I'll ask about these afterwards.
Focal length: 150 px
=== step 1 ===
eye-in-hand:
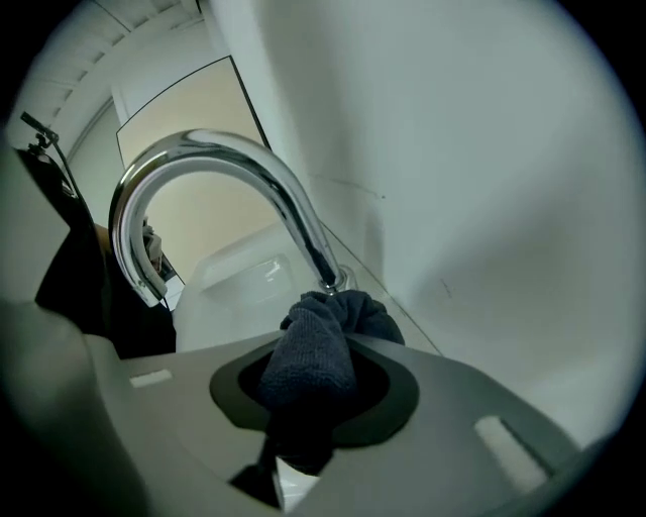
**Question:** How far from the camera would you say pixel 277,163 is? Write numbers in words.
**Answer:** eight centimetres

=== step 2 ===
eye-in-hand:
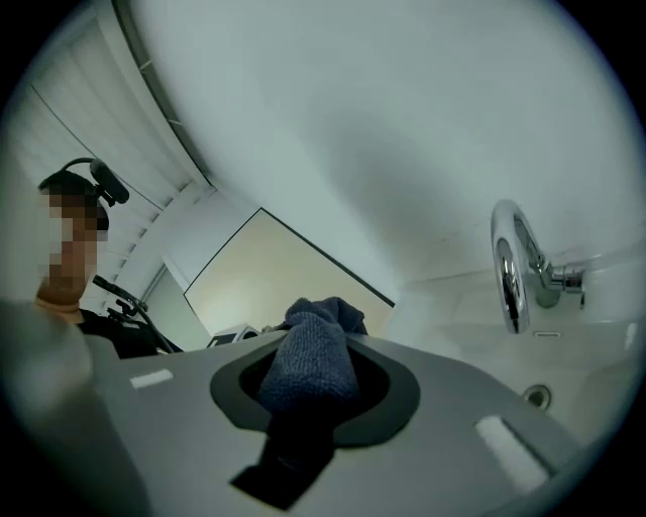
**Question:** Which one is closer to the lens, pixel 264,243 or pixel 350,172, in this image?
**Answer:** pixel 350,172

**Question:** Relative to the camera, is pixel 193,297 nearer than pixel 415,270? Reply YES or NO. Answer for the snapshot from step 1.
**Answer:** NO

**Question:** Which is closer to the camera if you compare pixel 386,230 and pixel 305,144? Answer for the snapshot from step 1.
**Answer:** pixel 386,230

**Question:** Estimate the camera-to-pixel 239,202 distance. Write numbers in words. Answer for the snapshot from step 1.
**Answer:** seventy-nine centimetres

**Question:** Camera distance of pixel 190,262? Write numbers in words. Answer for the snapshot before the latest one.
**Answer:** eighty-three centimetres

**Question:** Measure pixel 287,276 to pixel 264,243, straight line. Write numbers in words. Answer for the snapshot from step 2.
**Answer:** twenty-nine centimetres

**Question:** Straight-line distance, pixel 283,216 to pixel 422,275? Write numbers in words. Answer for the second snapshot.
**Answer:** eighty-six centimetres

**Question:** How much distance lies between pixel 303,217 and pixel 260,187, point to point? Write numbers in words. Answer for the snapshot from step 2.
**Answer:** thirty-four centimetres

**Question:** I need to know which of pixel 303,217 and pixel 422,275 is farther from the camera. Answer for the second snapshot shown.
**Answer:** pixel 303,217

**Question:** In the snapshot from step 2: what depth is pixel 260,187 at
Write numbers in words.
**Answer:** eighty-four centimetres

